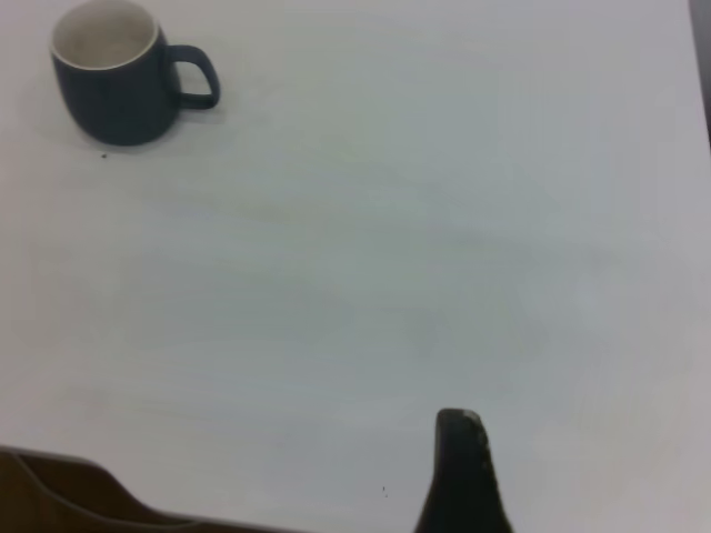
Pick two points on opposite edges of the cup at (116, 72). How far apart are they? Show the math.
Actual span ≈ 9.7 cm
Endpoints: (64, 101), (168, 44)
Span in pixels = √((168 − 64)² + (101 − 44)²) = 119 px
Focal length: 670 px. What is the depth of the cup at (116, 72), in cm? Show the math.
Depth = focal length × actual span ÷ span in pixels = 670 × 9.7 ÷ 119 = 54.6 cm
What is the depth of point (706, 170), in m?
0.58
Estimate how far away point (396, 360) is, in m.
0.50
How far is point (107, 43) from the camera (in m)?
0.54
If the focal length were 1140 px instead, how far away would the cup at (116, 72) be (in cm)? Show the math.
Depth = focal length × actual span ÷ span in pixels = 1140 × 9.7 ÷ 119 = 92.9 cm
